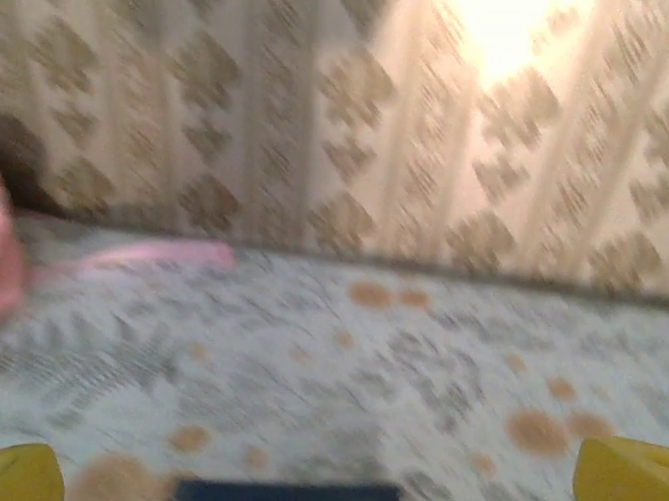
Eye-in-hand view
I need to know which is nearer the camera, the spot at (103, 134) or the spot at (593, 358). The spot at (593, 358)
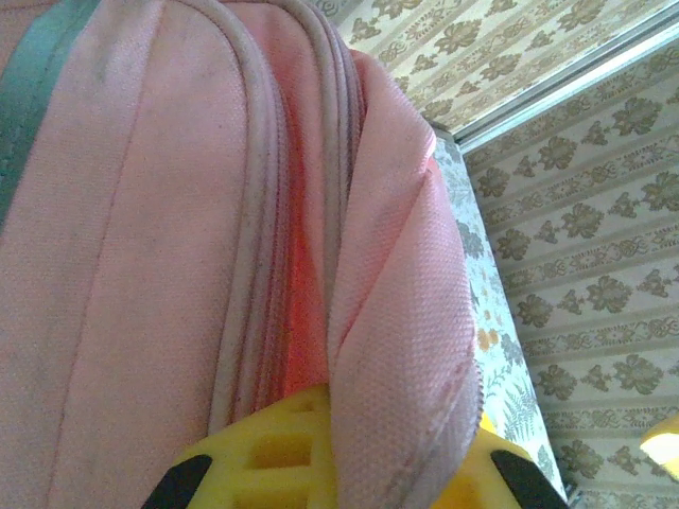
I need to know which is nearer the camera, the spot at (289, 455) or the spot at (632, 22). The spot at (289, 455)
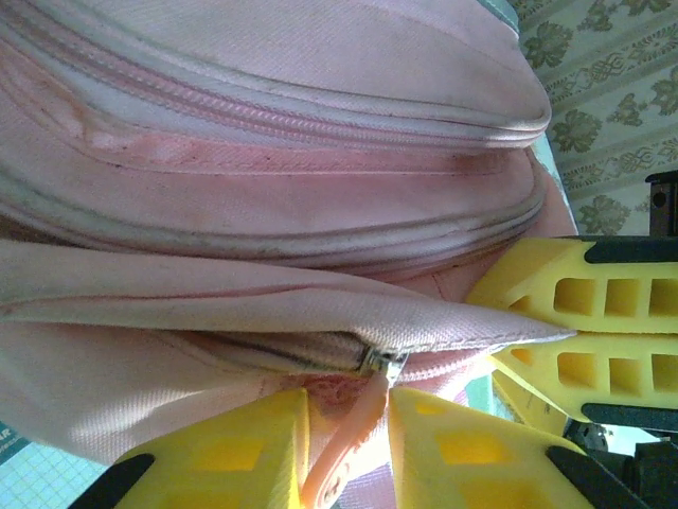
I need to know which is nearer the camera, the spot at (96, 454) or the spot at (487, 132). The spot at (96, 454)
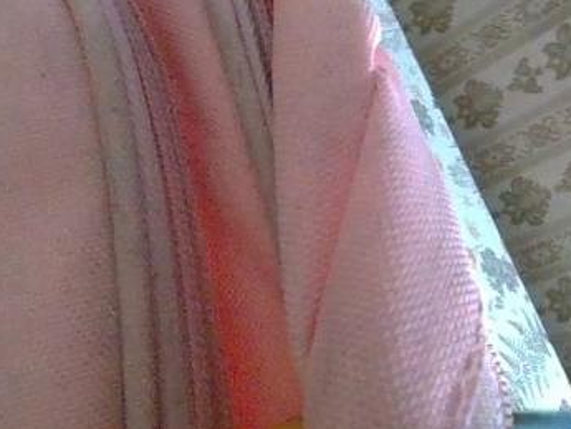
I need to know which is nearer the camera, the spot at (429, 192) or the spot at (259, 96). The spot at (429, 192)
